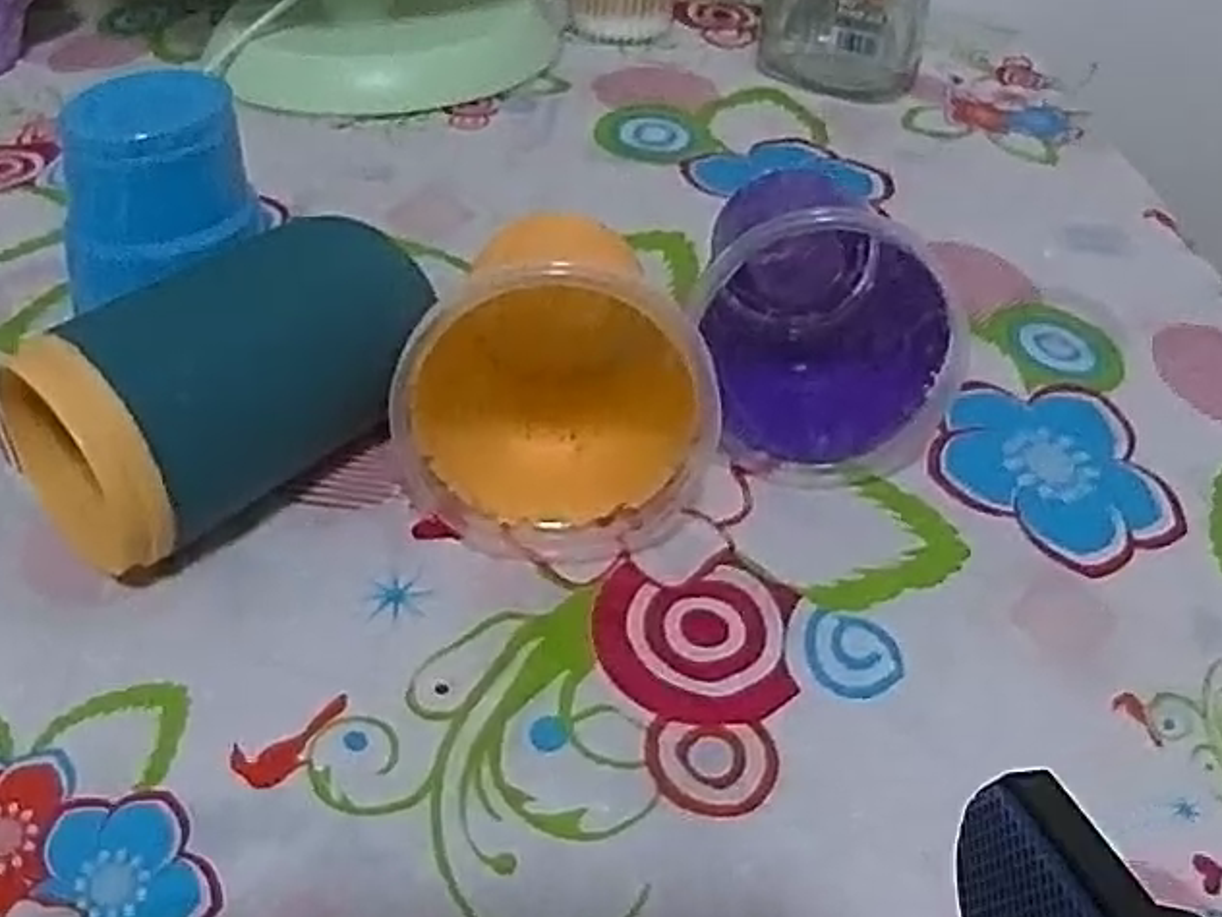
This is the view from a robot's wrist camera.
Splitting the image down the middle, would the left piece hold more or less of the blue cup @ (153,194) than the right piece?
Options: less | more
more
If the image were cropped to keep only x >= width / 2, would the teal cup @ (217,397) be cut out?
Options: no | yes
yes
